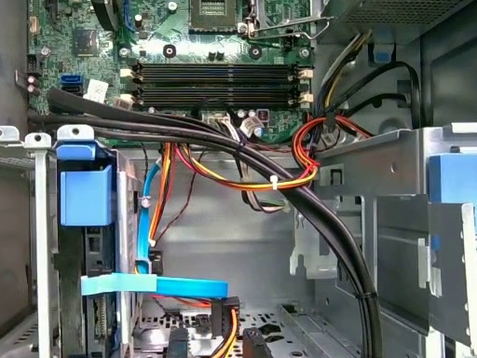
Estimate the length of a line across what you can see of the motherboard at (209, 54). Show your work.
Actual size: about 24.4 cm
Opposite edges: (29, 49), (312, 57)
Apparent size = sqrt((312 - 29)^2 + (57 - 49)^2) = 283 px
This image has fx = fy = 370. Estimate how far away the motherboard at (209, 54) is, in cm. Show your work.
Depth = focal length * actual size / apparent size = 370 * 24.4 / 283 = 31.9 cm
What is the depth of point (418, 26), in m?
0.302
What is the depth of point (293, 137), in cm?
29.3
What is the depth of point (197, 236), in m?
0.336
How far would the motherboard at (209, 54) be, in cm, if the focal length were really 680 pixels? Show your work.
Depth = focal length * actual size / apparent size = 680 * 24.4 / 283 = 58.6 cm
